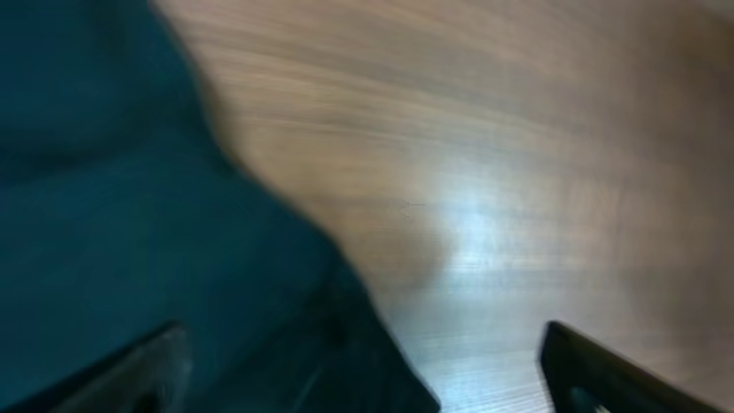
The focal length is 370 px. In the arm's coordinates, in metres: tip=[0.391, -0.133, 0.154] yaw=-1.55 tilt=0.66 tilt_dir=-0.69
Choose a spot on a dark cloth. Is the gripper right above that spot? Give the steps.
Dark cloth: pixel (139, 231)
Where the gripper would land: (250, 262)
Offset right in the image ≈ -0.064 m
Offset up in the image ≈ 0.022 m
Image right, in the arm's axes = (cos(yaw), sin(yaw)) = (cos(-1.55), sin(-1.55)) = (0.021, -1.000)
Image up, in the arm's axes = (-sin(yaw), cos(yaw)) = (1.000, 0.021)
Move = offset right * image right + offset up * image up = -0.064 * (0.021, -1.000) + 0.022 * (1.000, 0.021) = (0.021, 0.064) m
Target = tip + move = (0.391, -0.133) + (0.021, 0.064) = (0.412, -0.069) m
Distance to move = sqrt(0.021^2 + 0.064^2) = 0.067 m
Lined up (within 0.02 m)? 0.067 >= 0.02, so no
